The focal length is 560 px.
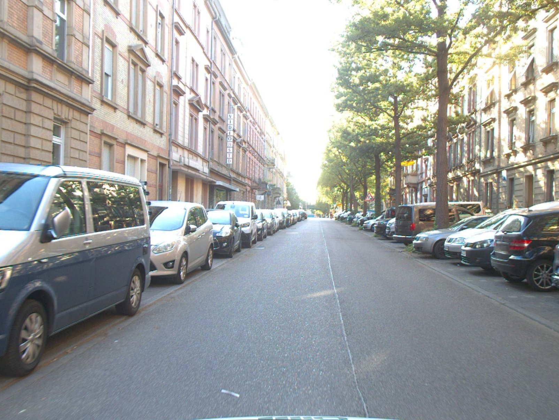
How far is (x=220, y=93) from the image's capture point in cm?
4639

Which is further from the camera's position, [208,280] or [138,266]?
[208,280]

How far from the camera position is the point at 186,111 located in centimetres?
3383

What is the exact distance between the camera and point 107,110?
21.5 metres

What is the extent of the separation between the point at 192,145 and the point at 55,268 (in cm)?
3083

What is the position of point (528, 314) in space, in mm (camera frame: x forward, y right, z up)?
(9003, 3942, -1570)

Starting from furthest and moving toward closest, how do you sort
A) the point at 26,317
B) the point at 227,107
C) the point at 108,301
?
the point at 227,107 > the point at 108,301 > the point at 26,317

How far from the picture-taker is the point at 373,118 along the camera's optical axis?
149 feet

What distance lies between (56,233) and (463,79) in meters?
23.9

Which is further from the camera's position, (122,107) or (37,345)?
(122,107)

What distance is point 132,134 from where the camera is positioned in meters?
24.5

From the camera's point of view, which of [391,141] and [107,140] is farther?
[391,141]

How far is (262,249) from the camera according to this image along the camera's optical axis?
73.8ft

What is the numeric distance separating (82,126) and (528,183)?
25.1 metres

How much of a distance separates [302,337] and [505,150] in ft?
108

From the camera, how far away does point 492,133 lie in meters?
39.1

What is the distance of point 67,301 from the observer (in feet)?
18.9

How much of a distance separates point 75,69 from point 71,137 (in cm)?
211

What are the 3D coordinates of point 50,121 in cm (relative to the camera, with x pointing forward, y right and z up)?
(1654, -676, 249)

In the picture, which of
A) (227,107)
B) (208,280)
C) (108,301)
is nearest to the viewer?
(108,301)

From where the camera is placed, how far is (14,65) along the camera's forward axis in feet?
48.7

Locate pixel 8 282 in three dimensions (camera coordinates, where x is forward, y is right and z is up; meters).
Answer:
(4.78, -2.31, -0.59)

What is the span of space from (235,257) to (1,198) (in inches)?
470
